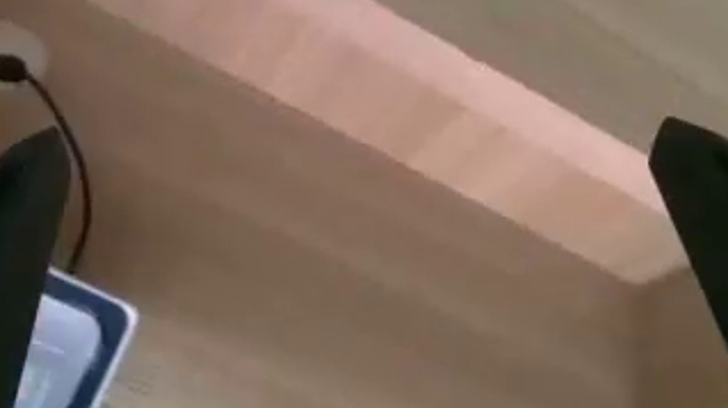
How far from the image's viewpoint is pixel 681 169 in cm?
11.8

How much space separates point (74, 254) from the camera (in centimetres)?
44.8

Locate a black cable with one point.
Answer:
(85, 192)

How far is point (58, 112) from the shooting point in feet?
1.56

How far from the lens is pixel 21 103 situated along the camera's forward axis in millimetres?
467
